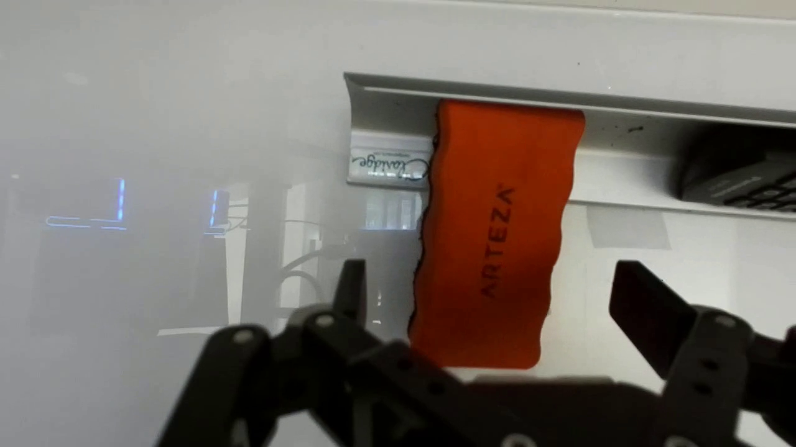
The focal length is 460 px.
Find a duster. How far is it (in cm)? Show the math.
Location: (497, 230)
Edge pixels: (472, 367), (512, 106)
Size in pixels = sqrt((512 - 472)^2 + (367 - 106)^2) = 264 px
True size: about 10.6 cm
Distance from the camera = focal length * true size / size in pixels = 460 * 10.6 / 264 = 18.5 cm
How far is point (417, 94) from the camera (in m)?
0.17
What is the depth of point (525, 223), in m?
0.18
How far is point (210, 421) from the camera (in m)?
0.08
